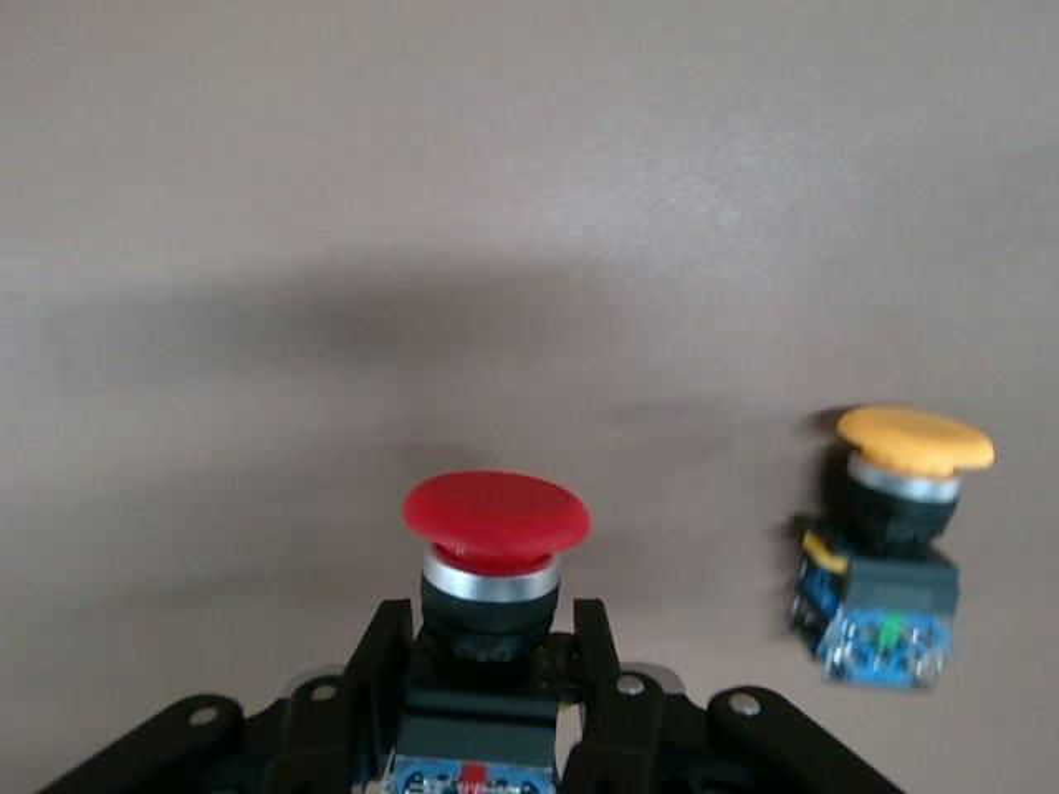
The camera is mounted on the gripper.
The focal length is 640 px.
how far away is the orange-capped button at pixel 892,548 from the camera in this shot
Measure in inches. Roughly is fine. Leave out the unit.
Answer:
7
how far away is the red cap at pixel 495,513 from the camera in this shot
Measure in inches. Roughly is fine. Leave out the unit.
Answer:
5
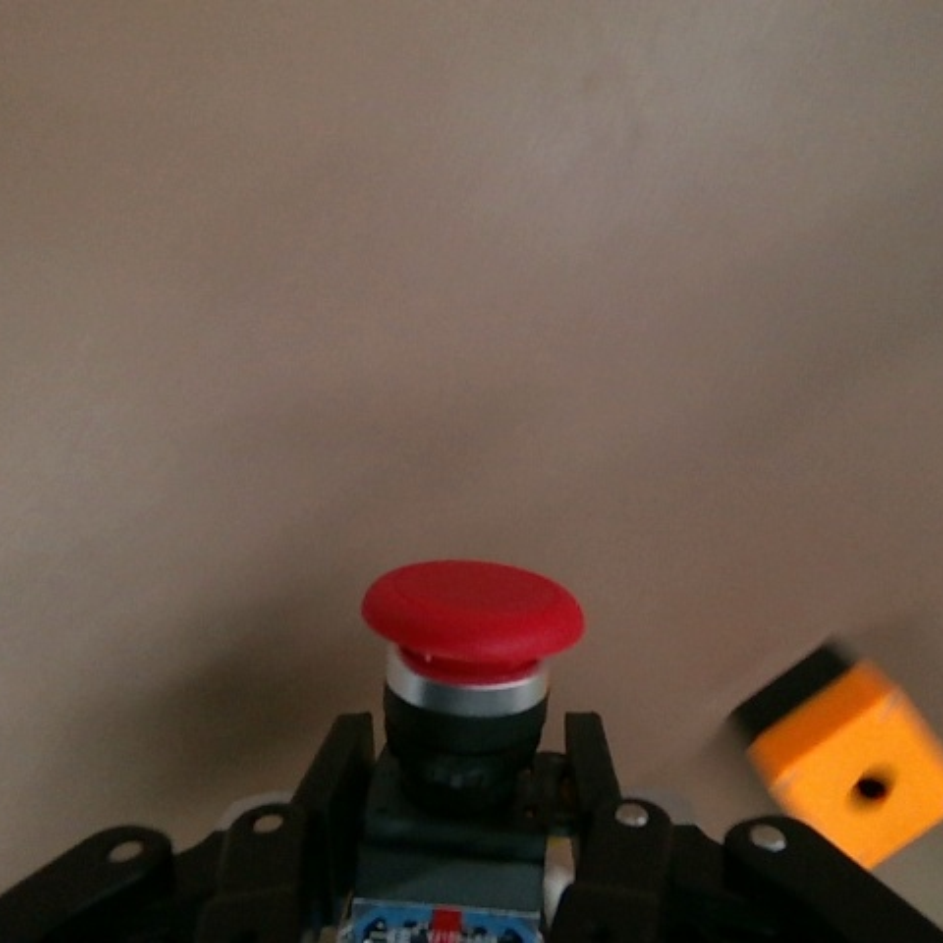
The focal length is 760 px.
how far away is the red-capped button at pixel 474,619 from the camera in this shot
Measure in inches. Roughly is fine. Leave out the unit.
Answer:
5
